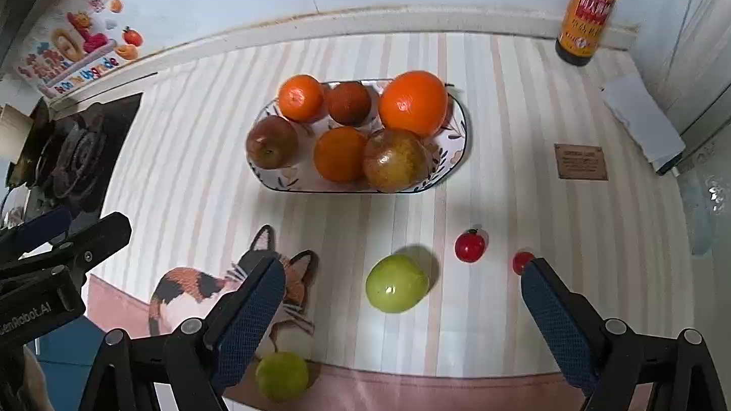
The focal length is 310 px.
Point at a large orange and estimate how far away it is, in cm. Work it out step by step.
Location: (413, 103)
Edges: (381, 93), (449, 112)
Apparent span = √((449 − 381)² + (112 − 93)²) = 71 px
Real span ≈ 7.6 cm
Depth = focal length × real span / apparent span = 310 × 7.6 / 71 = 33.2 cm
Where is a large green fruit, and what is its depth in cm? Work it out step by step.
Location: (397, 282)
Edges: (374, 266), (415, 306)
Apparent span = √((415 − 374)² + (306 − 266)²) = 57 px
Real span ≈ 5.3 cm
Depth = focal length × real span / apparent span = 310 × 5.3 / 57 = 28.8 cm
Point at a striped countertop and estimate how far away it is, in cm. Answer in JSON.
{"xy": [212, 155], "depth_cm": 40.7}
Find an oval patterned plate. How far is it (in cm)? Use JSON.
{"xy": [457, 145], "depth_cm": 34.9}
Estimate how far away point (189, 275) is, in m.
0.333
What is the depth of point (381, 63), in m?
0.442
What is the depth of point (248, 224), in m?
0.357
